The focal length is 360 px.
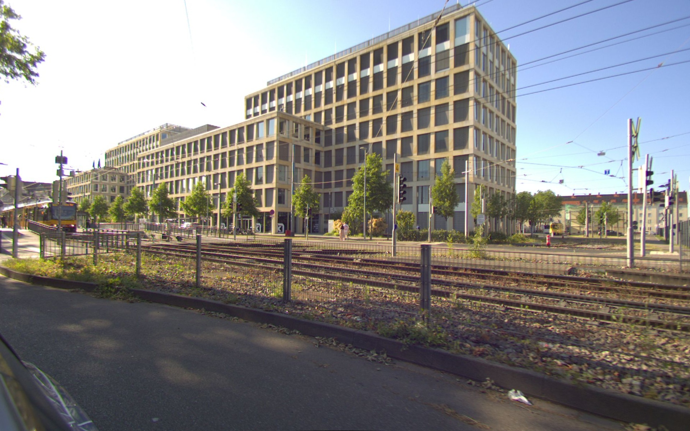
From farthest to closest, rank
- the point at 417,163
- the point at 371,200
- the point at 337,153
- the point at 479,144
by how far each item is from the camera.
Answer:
the point at 337,153 → the point at 417,163 → the point at 479,144 → the point at 371,200

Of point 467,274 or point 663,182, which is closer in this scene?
point 467,274

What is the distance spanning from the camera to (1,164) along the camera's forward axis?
67.5 ft

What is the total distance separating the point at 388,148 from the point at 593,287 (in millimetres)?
49372

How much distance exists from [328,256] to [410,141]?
135 feet

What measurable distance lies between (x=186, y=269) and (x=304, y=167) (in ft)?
169

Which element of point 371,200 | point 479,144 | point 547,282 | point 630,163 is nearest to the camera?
point 547,282

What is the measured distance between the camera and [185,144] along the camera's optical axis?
252 feet

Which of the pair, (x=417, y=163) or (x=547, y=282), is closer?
(x=547, y=282)

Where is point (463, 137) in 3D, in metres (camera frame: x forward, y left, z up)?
(48.30, -16.74, 10.13)

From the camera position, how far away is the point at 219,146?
223 feet

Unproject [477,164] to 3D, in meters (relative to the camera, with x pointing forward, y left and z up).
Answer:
(49.18, -18.82, 6.65)

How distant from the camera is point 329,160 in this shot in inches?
2538

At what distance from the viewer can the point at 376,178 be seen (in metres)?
35.3

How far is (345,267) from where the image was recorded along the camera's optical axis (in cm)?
1111

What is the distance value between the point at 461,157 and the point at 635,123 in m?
38.5

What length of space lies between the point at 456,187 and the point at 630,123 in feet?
68.0

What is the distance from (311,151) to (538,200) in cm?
3730

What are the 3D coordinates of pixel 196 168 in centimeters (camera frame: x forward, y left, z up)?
(7420, 2969, 915)

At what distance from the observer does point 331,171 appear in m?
63.4

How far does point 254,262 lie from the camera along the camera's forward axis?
13.4 m

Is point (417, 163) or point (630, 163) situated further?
point (417, 163)

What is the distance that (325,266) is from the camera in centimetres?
1173
